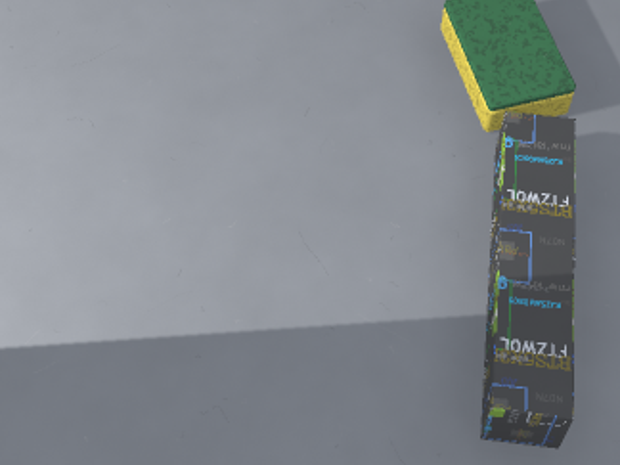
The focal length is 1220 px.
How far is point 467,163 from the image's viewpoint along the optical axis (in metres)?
0.75

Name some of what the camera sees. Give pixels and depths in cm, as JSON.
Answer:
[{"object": "box", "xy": [531, 284], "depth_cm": 66.2}, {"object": "sponge", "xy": [506, 54], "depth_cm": 75.6}]

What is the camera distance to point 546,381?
2.085 feet

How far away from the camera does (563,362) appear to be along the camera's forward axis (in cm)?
64.1

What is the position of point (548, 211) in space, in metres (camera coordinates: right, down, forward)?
(0.134, -0.012, 0.684)

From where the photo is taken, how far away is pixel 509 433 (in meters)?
0.66

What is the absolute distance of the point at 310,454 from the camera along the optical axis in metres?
0.66

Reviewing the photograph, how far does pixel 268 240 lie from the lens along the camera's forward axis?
72.6 cm

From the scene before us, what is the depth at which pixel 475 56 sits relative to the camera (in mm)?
755

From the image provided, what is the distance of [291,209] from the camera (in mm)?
736
